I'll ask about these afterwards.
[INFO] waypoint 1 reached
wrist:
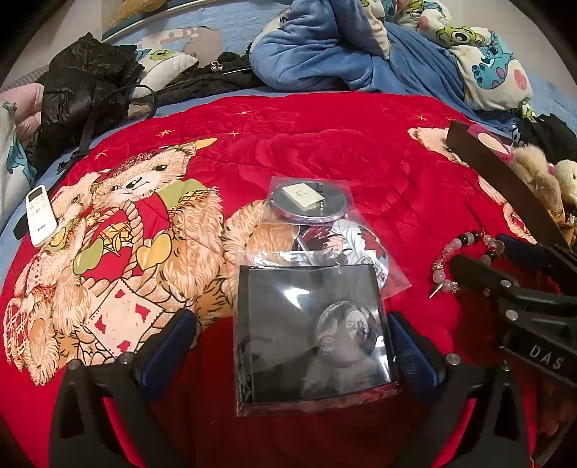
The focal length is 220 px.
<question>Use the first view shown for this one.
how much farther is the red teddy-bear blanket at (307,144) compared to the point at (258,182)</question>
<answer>About 5.4 centimetres.</answer>
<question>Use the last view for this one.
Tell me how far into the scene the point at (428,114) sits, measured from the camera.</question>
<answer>About 33.8 centimetres.</answer>
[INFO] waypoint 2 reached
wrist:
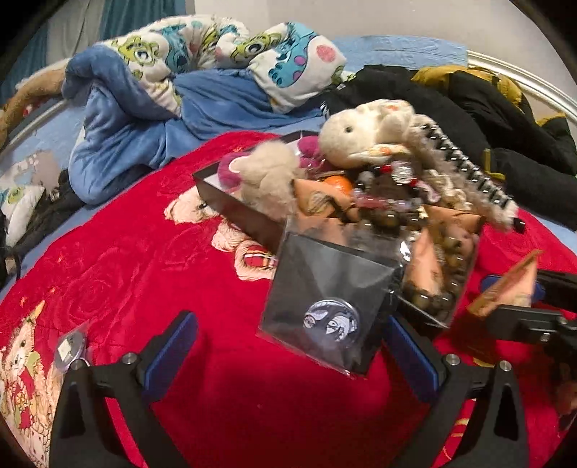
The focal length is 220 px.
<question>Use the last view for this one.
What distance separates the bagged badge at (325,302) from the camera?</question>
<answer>About 11.3 centimetres.</answer>
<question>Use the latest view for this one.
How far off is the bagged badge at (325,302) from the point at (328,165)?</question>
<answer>About 13.8 centimetres.</answer>
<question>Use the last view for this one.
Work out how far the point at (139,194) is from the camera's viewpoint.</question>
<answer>About 36.4 centimetres.</answer>
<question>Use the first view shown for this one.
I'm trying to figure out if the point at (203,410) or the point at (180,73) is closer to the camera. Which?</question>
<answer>The point at (203,410).</answer>
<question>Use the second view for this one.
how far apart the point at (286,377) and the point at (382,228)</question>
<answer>About 10.2 centimetres.</answer>
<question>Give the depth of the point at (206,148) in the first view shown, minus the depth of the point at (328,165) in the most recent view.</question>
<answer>3.0 centimetres.</answer>
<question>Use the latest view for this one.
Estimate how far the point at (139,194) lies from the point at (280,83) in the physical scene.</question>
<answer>About 56.5 centimetres.</answer>
